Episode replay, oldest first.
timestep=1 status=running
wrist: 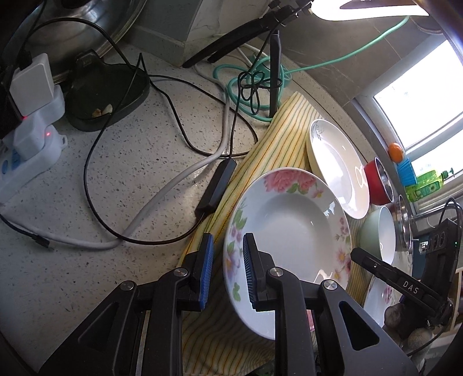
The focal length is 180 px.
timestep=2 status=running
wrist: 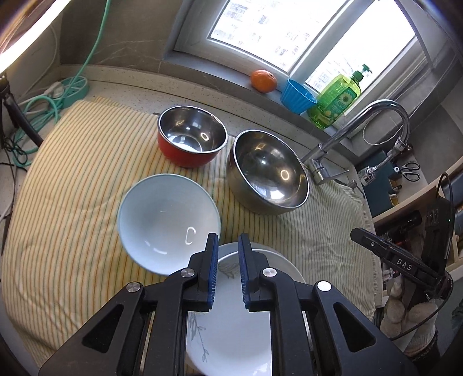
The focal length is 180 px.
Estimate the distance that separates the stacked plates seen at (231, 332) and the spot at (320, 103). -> 620 millimetres
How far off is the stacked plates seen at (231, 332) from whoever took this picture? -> 176 millimetres
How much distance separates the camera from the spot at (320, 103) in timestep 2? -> 466 millimetres
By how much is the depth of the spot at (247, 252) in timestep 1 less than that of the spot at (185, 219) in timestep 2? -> 105 millimetres
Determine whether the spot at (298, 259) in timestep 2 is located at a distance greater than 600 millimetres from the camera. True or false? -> false
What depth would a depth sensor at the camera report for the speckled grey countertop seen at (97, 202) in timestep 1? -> 145 millimetres
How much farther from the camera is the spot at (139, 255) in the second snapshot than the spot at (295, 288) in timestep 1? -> 89 millimetres
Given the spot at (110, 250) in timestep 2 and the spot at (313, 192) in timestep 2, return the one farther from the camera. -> the spot at (313, 192) in timestep 2
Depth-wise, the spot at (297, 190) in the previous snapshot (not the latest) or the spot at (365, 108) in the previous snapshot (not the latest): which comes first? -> the spot at (297, 190) in the previous snapshot (not the latest)
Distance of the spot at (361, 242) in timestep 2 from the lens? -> 182 millimetres
